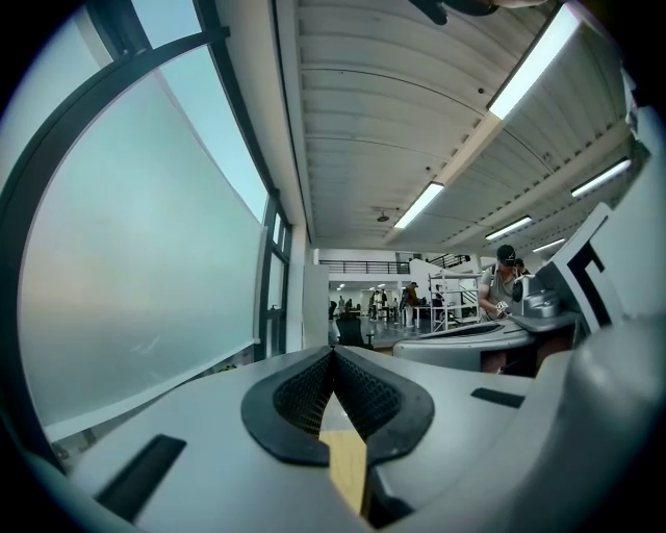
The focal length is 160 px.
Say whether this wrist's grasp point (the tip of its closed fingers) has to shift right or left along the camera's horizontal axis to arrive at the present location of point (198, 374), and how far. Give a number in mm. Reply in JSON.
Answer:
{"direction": "left", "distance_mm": 740}

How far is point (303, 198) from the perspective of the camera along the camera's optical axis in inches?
84.80

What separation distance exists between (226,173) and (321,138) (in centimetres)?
107.5

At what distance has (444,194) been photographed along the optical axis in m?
2.06

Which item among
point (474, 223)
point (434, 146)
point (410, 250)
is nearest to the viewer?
point (434, 146)

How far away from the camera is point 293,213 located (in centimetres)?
236.8

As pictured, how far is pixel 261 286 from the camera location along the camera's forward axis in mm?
1512

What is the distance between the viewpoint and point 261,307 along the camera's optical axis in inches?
58.33

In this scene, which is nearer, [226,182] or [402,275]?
[226,182]

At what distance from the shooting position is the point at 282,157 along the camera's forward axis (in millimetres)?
1340

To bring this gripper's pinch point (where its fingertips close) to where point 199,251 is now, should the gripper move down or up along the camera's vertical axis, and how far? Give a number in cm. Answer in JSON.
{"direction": "up", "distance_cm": 16.3}

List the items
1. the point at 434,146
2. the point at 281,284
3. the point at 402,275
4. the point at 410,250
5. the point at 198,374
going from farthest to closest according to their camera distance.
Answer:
1. the point at 402,275
2. the point at 410,250
3. the point at 281,284
4. the point at 434,146
5. the point at 198,374

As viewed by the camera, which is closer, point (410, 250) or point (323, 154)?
point (323, 154)

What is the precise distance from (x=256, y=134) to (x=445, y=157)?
82.32 inches

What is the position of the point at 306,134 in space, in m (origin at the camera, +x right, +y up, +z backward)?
(-0.258, 1.425, -1.331)

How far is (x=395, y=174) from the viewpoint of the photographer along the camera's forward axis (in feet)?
5.98

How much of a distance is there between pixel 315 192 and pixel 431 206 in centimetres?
204.3

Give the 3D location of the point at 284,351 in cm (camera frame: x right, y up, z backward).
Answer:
(-71.0, -122.7, -219.9)

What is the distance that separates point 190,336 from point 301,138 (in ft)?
5.84

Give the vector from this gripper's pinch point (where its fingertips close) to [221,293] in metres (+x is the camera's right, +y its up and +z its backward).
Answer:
(-0.750, -0.095, -0.822)

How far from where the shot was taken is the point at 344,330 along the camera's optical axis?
2855 mm

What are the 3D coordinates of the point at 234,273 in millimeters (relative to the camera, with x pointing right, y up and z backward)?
(-747, -17, -1109)

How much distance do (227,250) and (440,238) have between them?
4551mm

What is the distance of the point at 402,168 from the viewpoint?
5.599 feet

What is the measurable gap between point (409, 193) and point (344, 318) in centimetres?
252.7

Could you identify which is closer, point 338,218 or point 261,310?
point 261,310

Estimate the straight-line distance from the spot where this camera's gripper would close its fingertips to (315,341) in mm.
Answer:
2398
